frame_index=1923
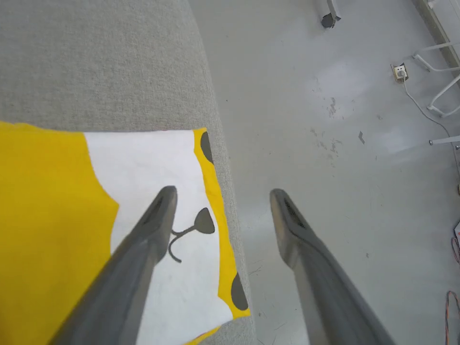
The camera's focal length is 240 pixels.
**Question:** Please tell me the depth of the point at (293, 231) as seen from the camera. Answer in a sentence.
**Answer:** The estimated depth of the point at (293, 231) from the camera is 85 mm.

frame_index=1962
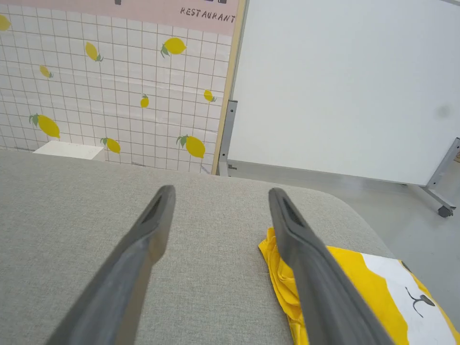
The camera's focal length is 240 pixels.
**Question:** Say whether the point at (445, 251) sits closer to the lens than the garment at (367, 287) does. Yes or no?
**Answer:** no

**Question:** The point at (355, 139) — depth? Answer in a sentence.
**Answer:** The point at (355, 139) lies at roughly 1176 mm from the camera.

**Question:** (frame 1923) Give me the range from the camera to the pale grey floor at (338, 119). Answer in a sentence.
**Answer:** The pale grey floor at (338, 119) is at a depth of 995 mm.

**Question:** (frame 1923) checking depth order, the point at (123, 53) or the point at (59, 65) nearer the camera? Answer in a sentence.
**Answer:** Between the point at (123, 53) and the point at (59, 65), the one closer to the camera is the point at (59, 65).

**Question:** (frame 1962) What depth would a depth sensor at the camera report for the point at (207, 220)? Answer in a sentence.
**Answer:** From the lens, the point at (207, 220) is about 359 mm away.

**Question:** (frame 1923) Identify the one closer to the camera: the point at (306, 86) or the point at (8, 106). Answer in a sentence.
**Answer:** Of the two, the point at (306, 86) and the point at (8, 106), the one nearest the camera is the point at (8, 106).

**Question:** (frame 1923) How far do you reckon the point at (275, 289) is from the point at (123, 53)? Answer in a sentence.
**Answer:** As the crow flies, the point at (275, 289) to the point at (123, 53) is 671 mm.

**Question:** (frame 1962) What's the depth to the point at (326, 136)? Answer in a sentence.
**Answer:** The point at (326, 136) appears at a camera distance of 1156 mm.

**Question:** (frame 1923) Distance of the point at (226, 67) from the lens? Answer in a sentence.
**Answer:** The range from the camera to the point at (226, 67) is 739 mm.

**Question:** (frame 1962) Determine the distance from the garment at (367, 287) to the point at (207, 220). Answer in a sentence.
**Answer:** The straight-line distance between the garment at (367, 287) and the point at (207, 220) is 218 mm.

